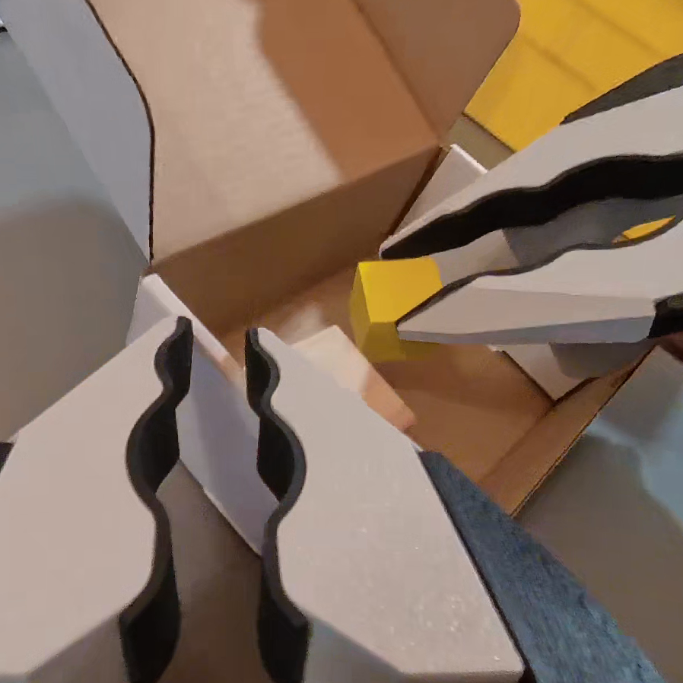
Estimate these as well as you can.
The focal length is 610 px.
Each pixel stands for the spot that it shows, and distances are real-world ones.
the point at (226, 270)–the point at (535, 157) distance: 100 mm
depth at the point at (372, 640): 67 mm
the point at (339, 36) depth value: 236 mm
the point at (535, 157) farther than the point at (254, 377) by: 81 mm
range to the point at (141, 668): 67 mm
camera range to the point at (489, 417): 253 mm
